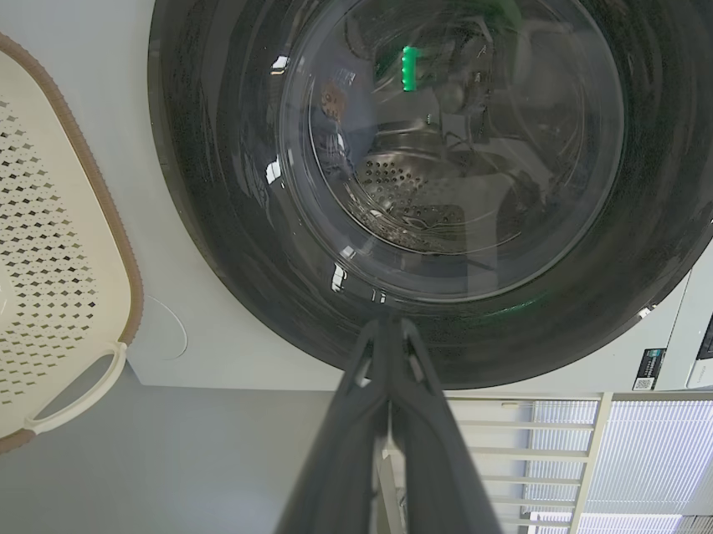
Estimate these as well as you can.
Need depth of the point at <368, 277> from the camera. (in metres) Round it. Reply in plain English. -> In camera coordinates, the point at <368, 277> has a depth of 0.42 meters.
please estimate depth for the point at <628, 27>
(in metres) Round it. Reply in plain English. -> The point at <628, 27> has a depth from the camera of 0.26 meters.
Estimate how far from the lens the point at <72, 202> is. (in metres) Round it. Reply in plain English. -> From the viewpoint of this photo, the point at <72, 202> is 0.41 meters away.
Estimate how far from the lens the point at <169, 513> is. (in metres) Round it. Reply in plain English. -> The scene depth at the point at <169, 513> is 0.67 meters.
